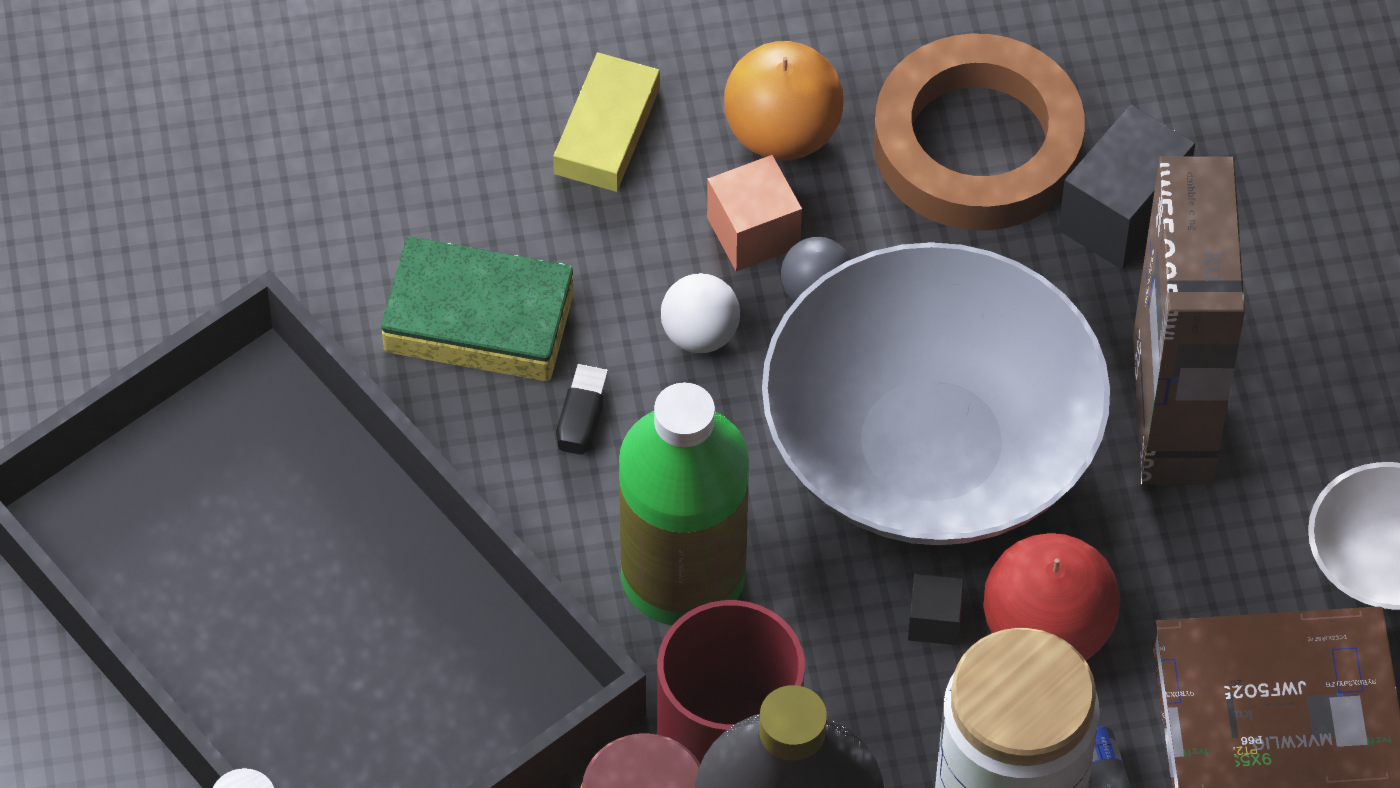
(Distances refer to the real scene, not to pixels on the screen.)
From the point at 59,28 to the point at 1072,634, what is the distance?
2.268ft

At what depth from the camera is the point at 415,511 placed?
2659mm

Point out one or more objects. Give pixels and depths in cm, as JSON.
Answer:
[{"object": "block", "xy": [1118, 186], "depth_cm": 271.2}, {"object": "cube", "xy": [753, 212], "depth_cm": 271.6}]

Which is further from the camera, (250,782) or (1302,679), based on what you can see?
(1302,679)

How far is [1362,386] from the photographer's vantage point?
8.879 feet

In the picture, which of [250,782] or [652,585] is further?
[652,585]

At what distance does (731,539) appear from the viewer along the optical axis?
2570mm

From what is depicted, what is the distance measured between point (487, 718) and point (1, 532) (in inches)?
10.73

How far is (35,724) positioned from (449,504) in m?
0.244

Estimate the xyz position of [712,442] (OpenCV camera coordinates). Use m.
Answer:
(0.006, 0.024, 2.517)

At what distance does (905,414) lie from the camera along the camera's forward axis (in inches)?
105.94

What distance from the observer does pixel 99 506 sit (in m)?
2.659

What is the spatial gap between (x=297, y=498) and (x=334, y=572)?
5.0 cm

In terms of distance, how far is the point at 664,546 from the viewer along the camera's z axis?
255.8 cm

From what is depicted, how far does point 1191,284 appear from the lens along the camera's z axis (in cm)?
253.3

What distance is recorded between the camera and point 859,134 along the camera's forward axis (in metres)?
2.790

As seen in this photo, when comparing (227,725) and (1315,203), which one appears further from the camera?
(1315,203)

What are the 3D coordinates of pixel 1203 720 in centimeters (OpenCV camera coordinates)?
(25.8, 16.8, 257.3)
